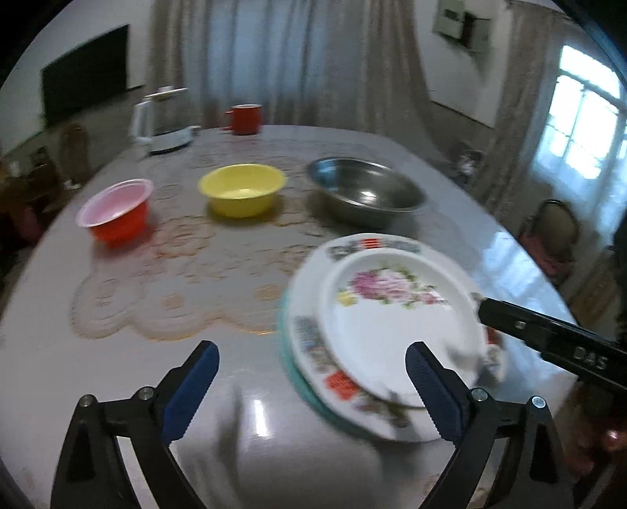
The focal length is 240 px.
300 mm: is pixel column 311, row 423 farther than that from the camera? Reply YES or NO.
NO
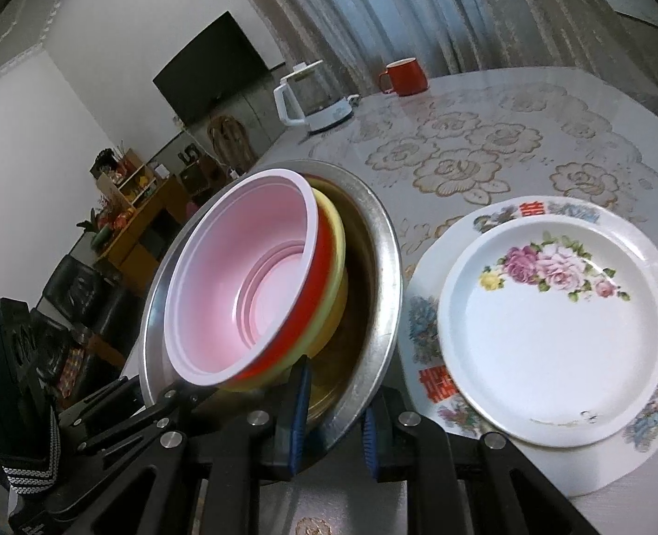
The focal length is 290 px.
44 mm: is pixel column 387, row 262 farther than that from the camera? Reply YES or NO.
YES
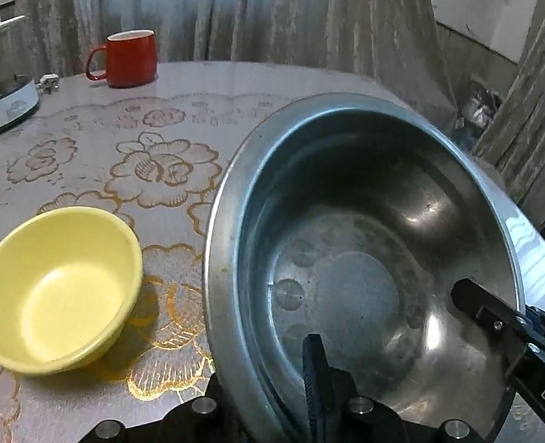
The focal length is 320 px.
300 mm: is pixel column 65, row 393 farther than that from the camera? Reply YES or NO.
NO
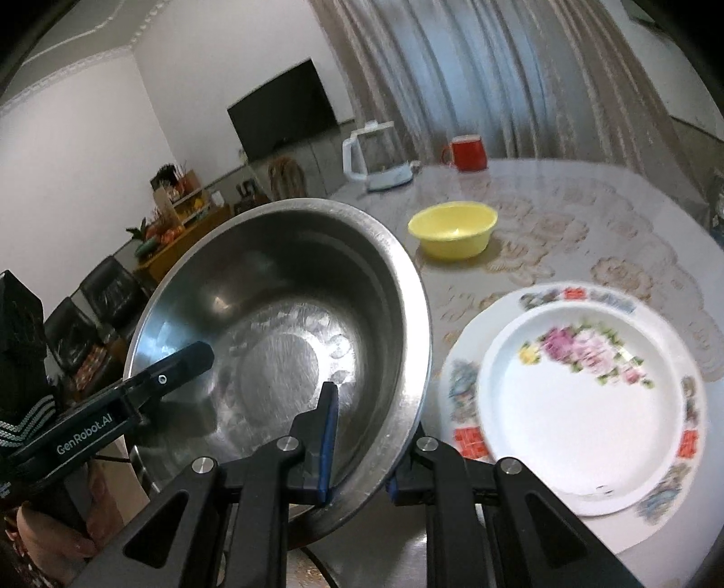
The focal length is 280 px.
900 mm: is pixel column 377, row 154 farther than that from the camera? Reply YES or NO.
NO
